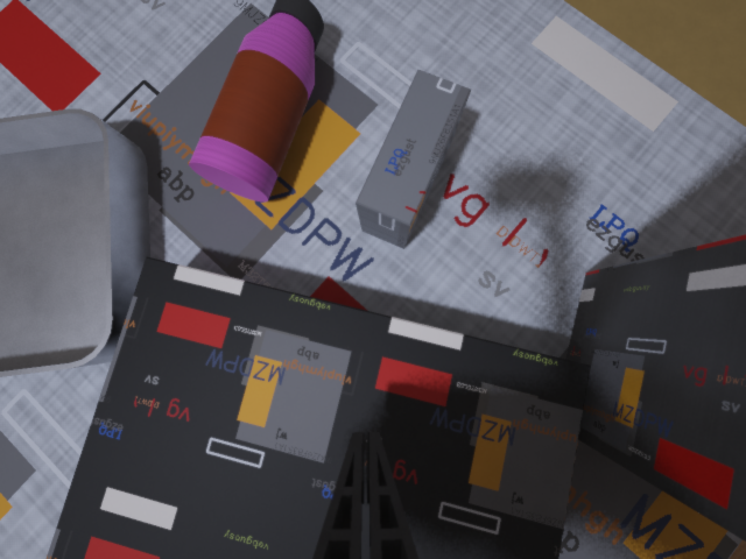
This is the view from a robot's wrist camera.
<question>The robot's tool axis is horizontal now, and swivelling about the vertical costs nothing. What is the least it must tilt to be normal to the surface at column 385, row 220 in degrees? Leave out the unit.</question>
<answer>1</answer>
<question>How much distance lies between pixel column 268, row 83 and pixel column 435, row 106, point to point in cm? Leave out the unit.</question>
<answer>8.8</answer>
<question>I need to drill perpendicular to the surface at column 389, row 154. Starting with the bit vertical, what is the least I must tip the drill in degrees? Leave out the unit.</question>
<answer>0</answer>
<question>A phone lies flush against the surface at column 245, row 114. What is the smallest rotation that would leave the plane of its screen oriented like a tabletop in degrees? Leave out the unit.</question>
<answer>16</answer>
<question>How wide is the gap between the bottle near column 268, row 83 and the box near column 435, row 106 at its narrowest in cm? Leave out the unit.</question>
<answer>5.5</answer>
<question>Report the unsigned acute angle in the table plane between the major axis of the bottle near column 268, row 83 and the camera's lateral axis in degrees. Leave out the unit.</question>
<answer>71</answer>
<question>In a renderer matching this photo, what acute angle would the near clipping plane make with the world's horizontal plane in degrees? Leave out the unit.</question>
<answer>7</answer>
